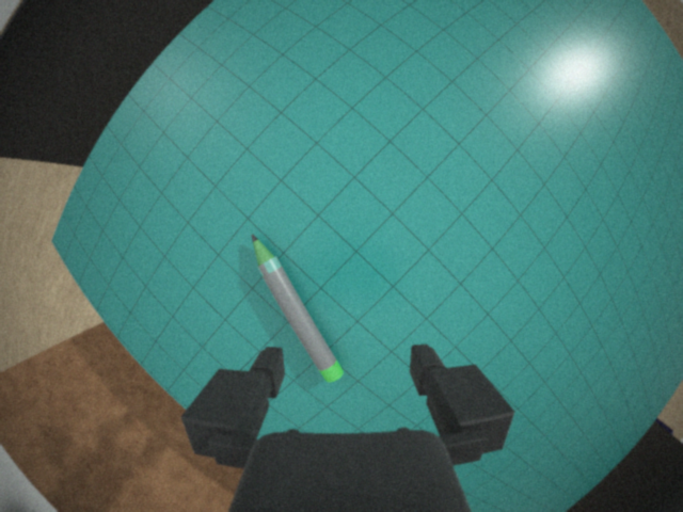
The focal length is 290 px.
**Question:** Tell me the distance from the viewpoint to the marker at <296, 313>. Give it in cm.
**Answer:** 22.7 cm.

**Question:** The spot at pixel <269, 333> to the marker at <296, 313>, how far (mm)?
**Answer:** 43 mm.

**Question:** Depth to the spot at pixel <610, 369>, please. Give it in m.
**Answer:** 0.246 m.

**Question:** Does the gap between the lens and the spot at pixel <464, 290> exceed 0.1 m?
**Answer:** Yes.

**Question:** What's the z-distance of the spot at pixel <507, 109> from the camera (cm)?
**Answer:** 21.5 cm.

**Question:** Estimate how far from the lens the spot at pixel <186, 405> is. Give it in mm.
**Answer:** 265 mm.

